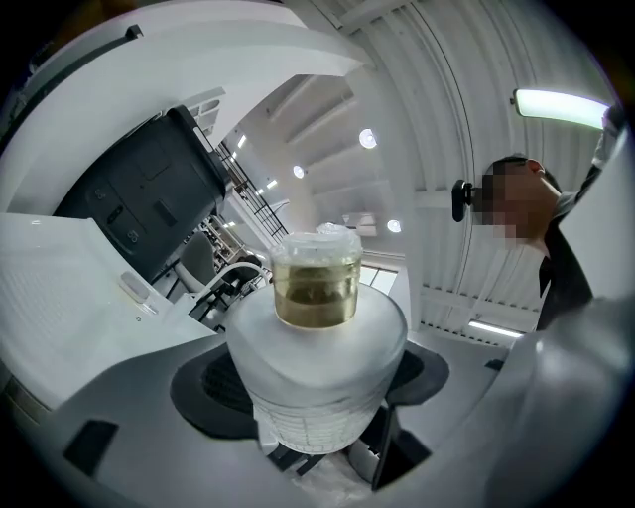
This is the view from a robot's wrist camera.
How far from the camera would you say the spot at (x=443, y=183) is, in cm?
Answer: 116.3 centimeters
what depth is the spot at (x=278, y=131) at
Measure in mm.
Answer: 5019 millimeters
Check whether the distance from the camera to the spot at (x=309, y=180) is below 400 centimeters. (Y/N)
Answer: N
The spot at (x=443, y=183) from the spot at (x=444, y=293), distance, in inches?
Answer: 76.1 inches
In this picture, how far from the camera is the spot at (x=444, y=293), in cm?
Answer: 209.3 centimeters
